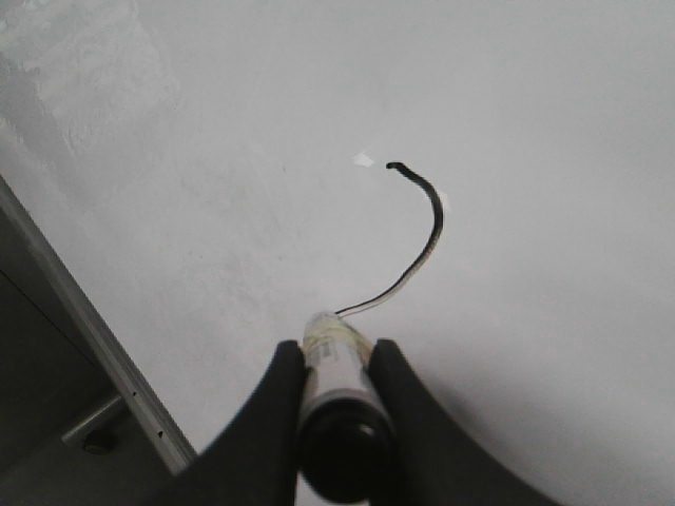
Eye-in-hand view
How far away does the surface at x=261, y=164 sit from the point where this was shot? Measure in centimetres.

23.0 centimetres

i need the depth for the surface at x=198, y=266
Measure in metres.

0.258 metres

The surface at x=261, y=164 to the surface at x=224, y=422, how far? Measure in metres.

0.120 metres

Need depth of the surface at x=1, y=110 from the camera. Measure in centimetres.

42.8 centimetres

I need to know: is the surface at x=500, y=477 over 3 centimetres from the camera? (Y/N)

Y

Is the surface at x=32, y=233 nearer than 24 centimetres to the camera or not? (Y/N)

N

